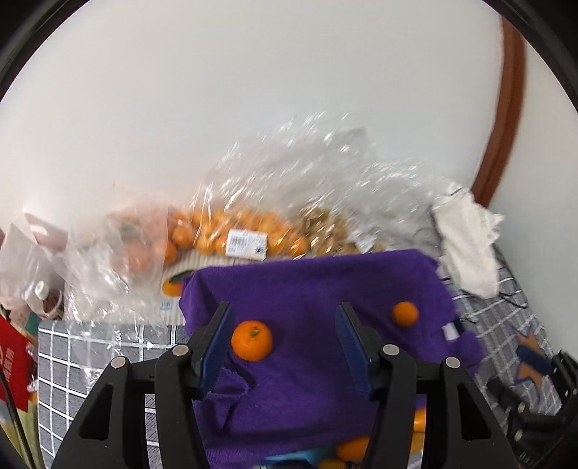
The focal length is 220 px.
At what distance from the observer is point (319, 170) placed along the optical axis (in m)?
0.338

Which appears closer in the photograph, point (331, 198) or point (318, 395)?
point (318, 395)

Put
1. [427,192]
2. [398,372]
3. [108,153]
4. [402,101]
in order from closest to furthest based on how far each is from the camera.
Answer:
[398,372] < [108,153] < [402,101] < [427,192]

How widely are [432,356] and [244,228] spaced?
1.039ft

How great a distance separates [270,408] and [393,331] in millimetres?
169

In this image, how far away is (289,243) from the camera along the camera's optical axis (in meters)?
0.322

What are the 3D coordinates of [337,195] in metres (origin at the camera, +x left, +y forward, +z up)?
(-0.083, 0.344, 0.088)

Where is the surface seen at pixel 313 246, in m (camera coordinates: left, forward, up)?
(-0.042, 0.333, 0.006)

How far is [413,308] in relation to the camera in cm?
23.9

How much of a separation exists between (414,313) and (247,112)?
361 millimetres

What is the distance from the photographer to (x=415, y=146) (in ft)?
1.191

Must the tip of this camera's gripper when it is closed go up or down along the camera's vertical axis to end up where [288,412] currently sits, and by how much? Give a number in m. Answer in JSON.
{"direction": "down", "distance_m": 0.125}

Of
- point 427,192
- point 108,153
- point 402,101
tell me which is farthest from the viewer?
point 427,192

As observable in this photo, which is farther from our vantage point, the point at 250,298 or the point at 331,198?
the point at 331,198

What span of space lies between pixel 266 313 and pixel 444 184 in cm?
49.3

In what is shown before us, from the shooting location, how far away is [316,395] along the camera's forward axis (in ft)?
0.622

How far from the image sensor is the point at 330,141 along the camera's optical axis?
1.064 feet

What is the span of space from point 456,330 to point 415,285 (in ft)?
0.314

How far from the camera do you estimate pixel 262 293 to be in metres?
0.269

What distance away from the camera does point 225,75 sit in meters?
0.232

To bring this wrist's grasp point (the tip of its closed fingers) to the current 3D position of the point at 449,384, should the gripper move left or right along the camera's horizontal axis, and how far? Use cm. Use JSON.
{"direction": "right", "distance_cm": 5.3}

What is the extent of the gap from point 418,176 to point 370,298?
0.219m

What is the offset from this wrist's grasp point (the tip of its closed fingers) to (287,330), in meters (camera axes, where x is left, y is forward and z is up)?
(-0.002, 0.113, -0.057)

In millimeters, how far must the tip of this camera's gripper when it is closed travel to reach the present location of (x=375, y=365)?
74

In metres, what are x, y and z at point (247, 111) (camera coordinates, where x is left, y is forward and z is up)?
(0.056, 0.278, 0.206)

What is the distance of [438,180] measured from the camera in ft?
1.367

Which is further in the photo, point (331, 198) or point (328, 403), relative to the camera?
point (331, 198)
